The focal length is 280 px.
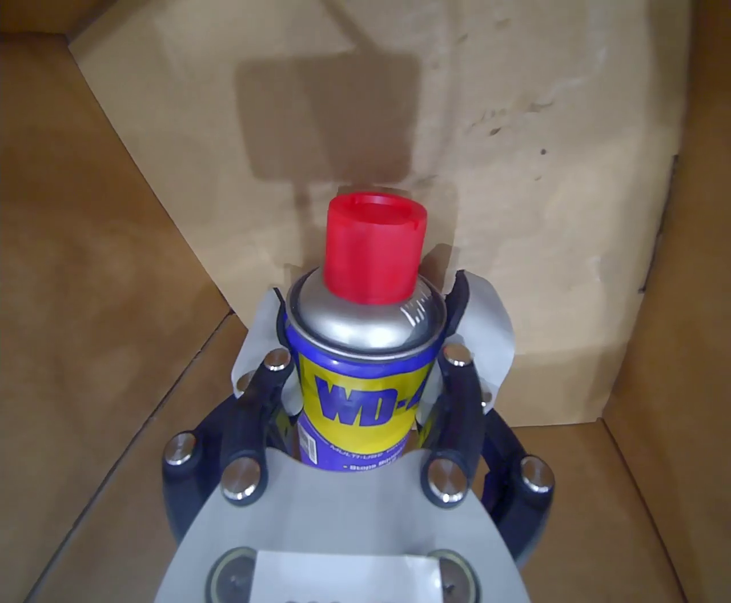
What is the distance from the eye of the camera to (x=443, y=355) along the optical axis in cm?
8.6

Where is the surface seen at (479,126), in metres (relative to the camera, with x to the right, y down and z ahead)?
(0.045, -0.061, 0.095)

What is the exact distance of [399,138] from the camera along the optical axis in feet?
0.332

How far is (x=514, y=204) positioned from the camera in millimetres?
109

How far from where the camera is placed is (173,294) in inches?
5.14

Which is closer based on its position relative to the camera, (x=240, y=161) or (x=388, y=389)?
(x=388, y=389)

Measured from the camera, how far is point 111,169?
0.365 ft

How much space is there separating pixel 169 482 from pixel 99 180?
4.65 inches

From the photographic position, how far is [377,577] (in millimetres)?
44

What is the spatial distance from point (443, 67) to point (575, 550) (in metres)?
0.243

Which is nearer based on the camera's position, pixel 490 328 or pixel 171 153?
pixel 490 328

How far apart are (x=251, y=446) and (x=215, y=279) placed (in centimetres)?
11.5

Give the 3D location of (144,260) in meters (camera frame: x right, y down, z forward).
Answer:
(-0.095, -0.015, 0.120)

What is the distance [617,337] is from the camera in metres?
0.140

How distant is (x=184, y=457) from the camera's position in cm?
6.9

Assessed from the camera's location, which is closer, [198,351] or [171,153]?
[171,153]
